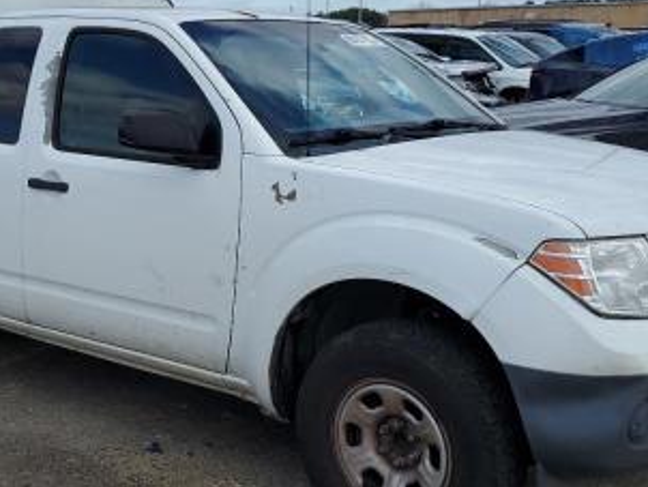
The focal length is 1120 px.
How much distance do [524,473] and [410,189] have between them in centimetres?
93

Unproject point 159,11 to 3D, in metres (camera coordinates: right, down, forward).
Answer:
(-0.65, -0.91, 4.34)

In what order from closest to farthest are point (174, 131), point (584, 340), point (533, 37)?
point (584, 340) < point (174, 131) < point (533, 37)

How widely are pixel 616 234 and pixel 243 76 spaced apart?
59.4 inches

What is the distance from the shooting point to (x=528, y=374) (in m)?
3.20

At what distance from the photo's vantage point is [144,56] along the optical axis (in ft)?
13.9

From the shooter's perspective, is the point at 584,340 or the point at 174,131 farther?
the point at 174,131

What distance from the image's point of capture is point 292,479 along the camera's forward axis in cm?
422

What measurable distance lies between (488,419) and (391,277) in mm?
506

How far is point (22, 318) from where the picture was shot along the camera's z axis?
15.4ft

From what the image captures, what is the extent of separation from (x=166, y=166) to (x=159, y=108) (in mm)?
253

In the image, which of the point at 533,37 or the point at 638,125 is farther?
the point at 533,37

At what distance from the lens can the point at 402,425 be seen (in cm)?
352

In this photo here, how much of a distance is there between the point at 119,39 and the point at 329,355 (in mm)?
1596

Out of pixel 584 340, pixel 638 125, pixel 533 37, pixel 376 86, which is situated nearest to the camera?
pixel 584 340

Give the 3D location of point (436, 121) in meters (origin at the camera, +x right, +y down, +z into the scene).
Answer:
(0.45, -0.49, 4.49)

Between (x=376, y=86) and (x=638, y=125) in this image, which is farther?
(x=638, y=125)

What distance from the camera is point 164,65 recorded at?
4165mm

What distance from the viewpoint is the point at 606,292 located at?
10.5 feet

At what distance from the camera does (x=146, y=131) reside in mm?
3771

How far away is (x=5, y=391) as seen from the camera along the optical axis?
16.9ft

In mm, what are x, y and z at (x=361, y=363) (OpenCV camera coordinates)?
(114, 372, 3495)

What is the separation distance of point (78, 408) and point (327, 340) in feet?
5.13
